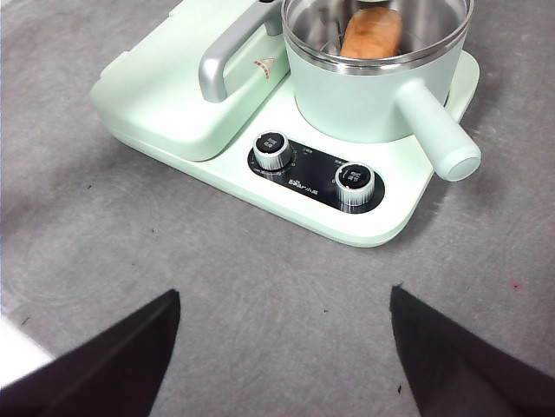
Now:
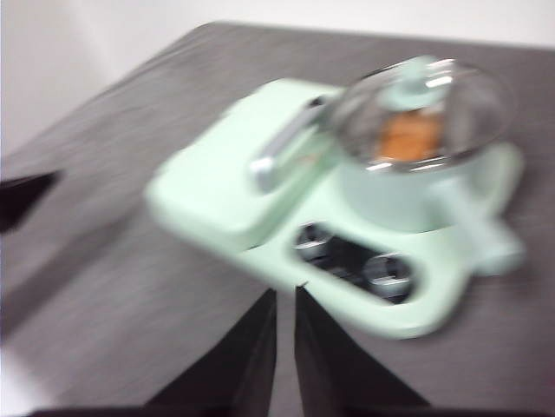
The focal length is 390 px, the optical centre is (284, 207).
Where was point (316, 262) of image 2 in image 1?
[275, 174]
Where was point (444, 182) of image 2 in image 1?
[409, 82]
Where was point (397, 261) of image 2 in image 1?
[357, 171]
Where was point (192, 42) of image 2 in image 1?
out of view
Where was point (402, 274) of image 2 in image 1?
[362, 184]
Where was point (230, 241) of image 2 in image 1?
[181, 154]
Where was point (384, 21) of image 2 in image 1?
out of view
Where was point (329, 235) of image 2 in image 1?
[287, 147]
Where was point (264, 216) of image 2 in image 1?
[217, 126]
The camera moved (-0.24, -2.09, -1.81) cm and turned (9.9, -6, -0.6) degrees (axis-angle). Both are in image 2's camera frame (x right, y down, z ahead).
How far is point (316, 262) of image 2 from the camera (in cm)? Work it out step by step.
In image 1: (275, 174)
Lens distortion: small
Without the rotation = (275, 174) rotated by (-9.9, 6, 0.6) degrees = (316, 242)
Parallax in y = 242 - 262 = -20 px
Pixels from centre = 242 - 207 = 35 px
Depth = (focal length * move down - pixels from centre * move ahead) / parallax = (390 * (-2.09) - 35 * (-1.81)) / (-20) = (-815.1 - (-63.35)) / (-20) = -751.75 / (-20) = 37.6 cm
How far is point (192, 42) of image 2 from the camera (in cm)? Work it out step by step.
In image 1: out of view, so can't triangulate
Estimated depth ≈ 97.2 cm
